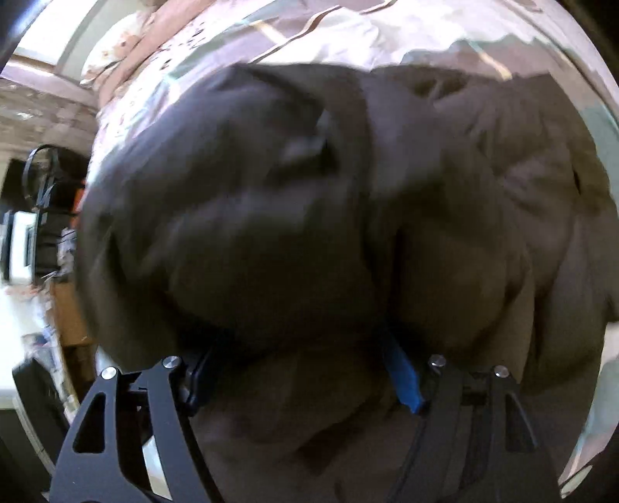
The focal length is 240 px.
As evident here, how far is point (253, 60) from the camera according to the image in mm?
263

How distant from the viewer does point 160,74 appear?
0.383 meters

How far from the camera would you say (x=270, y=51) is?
25.3 cm

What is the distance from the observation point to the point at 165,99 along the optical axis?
0.341 m

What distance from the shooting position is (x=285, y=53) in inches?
9.59

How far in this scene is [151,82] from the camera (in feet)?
1.304

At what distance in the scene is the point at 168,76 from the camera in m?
0.359

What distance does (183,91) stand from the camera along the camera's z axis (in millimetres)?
319
